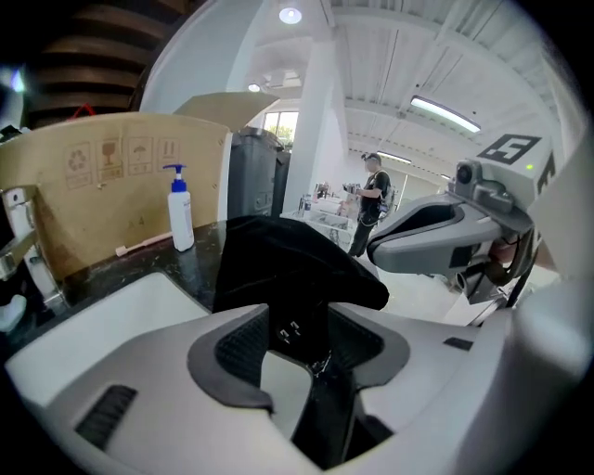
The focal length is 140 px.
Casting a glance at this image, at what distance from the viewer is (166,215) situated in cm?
25.4

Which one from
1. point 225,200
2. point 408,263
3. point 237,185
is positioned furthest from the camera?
point 237,185

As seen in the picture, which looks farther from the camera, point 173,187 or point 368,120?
point 368,120

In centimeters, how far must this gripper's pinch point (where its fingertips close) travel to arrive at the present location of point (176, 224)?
27.3

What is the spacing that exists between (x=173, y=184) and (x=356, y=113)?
140.80 inches

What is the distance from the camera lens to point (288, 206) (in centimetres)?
135.4

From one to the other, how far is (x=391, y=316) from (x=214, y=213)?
476 mm

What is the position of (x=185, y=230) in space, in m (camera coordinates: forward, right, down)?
(0.237, -0.223, -0.014)

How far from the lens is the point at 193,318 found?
0.14 m

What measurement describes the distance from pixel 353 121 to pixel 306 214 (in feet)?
10.50

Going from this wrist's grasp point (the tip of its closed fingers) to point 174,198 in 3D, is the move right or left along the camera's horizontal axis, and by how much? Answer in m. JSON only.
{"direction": "left", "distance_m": 0.231}

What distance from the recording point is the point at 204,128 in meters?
0.24

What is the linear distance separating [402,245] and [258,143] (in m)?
0.99

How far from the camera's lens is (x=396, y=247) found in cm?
8.8

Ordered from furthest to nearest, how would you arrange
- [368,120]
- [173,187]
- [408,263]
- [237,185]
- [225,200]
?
[368,120], [237,185], [225,200], [173,187], [408,263]

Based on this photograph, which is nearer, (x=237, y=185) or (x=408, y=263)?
(x=408, y=263)

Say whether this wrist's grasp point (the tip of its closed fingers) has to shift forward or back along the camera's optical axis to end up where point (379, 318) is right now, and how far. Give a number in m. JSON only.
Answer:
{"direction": "back", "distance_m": 0.038}

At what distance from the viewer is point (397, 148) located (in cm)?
316.1

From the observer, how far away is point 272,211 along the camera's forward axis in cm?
138.1

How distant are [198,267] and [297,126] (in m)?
1.38

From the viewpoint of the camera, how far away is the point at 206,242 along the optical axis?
0.960 ft

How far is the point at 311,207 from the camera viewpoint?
3.640 ft

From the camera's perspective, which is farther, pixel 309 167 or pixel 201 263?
pixel 309 167

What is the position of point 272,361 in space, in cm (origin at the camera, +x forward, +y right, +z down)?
(11.6, -2.5, 12.8)

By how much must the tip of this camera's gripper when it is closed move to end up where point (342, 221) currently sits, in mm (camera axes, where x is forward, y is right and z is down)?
(999, 368, -186)

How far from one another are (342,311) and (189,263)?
10.24 inches

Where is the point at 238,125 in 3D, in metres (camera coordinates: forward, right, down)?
(0.330, -0.172, -0.329)
